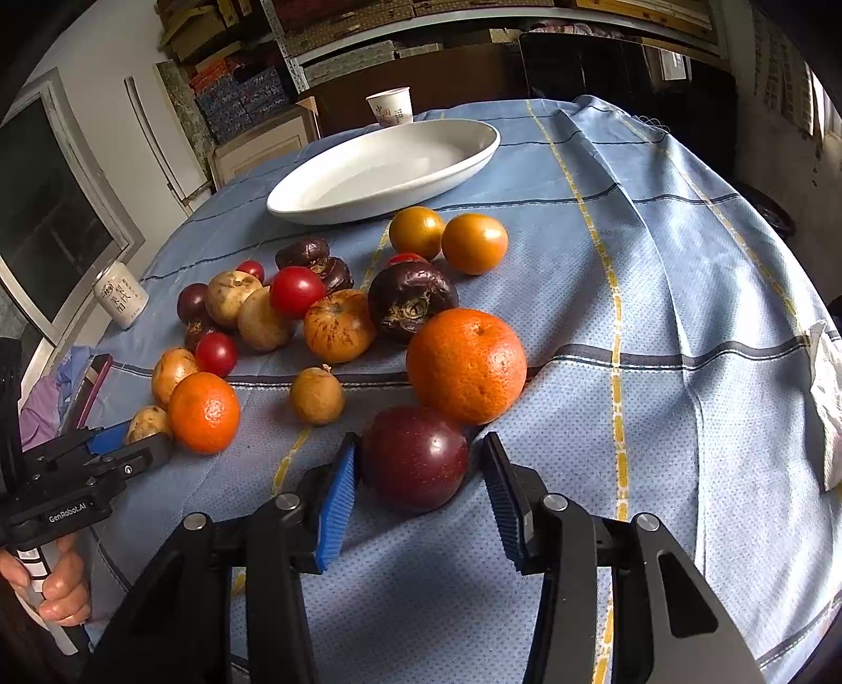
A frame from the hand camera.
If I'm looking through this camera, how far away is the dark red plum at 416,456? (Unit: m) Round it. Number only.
0.10
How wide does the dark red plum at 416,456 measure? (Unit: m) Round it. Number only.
0.04
